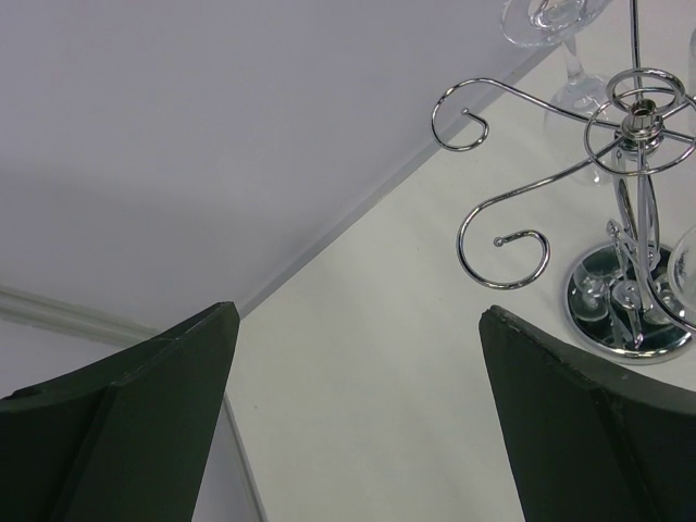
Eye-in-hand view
[request] What's the length of the vector from the spot at (150, 463) to the spot at (501, 489)?
A) 3532mm
B) 950mm
C) 1832mm
D) 493mm
[reply] D
[request] So how far away from us is the spot at (487, 211) in this picture?
A) 617mm
B) 1277mm
C) 2643mm
D) 298mm
[reply] A
[request] What is the depth value of the spot at (135, 145)?
A) 77mm
B) 145mm
C) 515mm
D) 273mm
[reply] C
[request] What is the depth value of the spot at (501, 489)?
A) 1141mm
B) 739mm
C) 310mm
D) 479mm
[reply] D
